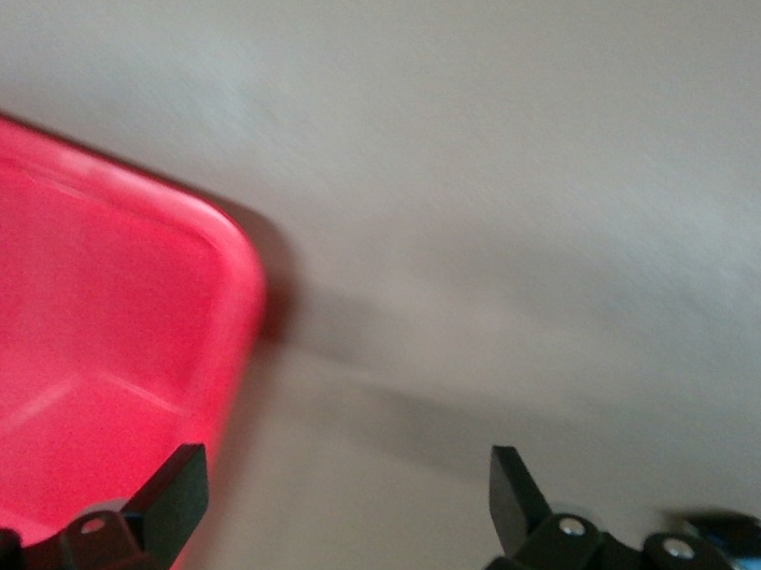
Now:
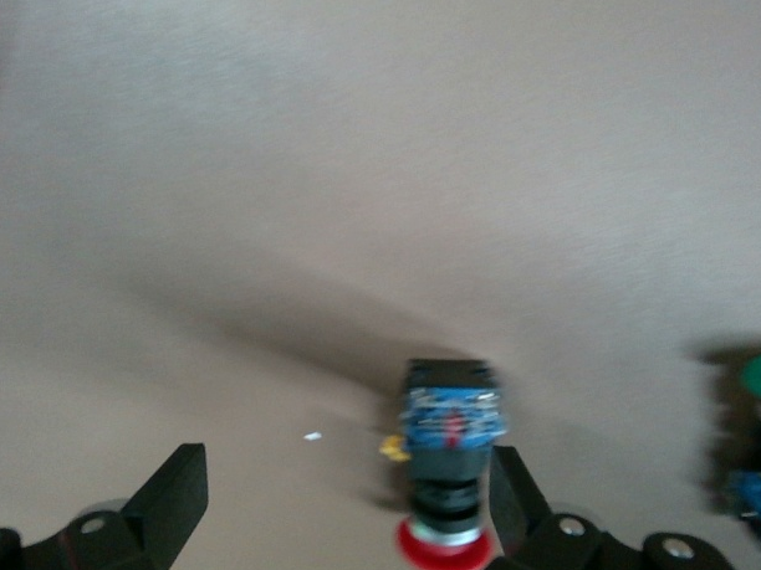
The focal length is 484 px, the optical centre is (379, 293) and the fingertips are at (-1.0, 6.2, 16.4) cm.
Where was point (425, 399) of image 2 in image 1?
[733, 567]
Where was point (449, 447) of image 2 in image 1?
out of view
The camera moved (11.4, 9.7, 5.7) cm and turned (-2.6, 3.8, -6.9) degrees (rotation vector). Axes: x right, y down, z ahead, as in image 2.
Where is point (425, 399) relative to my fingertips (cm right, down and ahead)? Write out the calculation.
In image 1: (733, 567)
Lens distortion: small
Without the rotation = (733, 567) rotated by (2.6, -3.8, 6.9) degrees = (647, 564)
Parallax in x = 647 - 425 = 222 px
Pixels from centre = 647 - 379 = 268 px
Depth = (focal length × move right - pixels from centre × move ahead) / parallax = (484 × 11.4 - 268 × 5.7) / 222 = (5517.6 - 1527.6) / 222 = 3990 / 222 = 18.0 cm
Right of the camera = (x - centre x) × depth / focal length = (425 - 379) × 18.0 / 484 = 1.7 cm
Down from the camera = (y - centre y) × depth / focal length = (399 - 293) × 18.0 / 484 = 3.9 cm
From the fingertips = (right, down, depth) - fingertips = (1.7, 3.9, 18.0) - (-1.0, 6.2, 16.4) = (2.7, -2.3, 1.6) cm
Between the fingers? no
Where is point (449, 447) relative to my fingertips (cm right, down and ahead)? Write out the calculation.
In image 1: out of view, so can't triangulate
Depth ≈ 17.5 cm
Right of the camera = (x - centre x) × depth / focal length = (449 - 379) × 17.5 / 484 = 2.5 cm
Down from the camera = (y - centre y) × depth / focal length = (447 - 293) × 17.5 / 484 = 5.6 cm
From the fingertips = (right, down, depth) - fingertips = (2.5, 5.6, 17.5) - (-1.0, 6.2, 16.4) = (3.5, -0.6, 1.1) cm
Between the fingers? maybe
